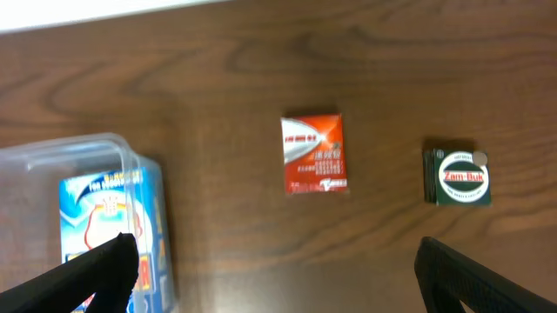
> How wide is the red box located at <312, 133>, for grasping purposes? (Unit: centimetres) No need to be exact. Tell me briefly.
Close to 7 cm.
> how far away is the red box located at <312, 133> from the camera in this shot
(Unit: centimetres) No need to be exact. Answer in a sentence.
The red box located at <312, 133> sits about 32 cm away.
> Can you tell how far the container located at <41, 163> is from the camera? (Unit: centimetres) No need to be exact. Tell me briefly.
Looks like 28 cm.
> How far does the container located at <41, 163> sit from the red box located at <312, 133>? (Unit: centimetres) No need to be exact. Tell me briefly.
About 28 cm.
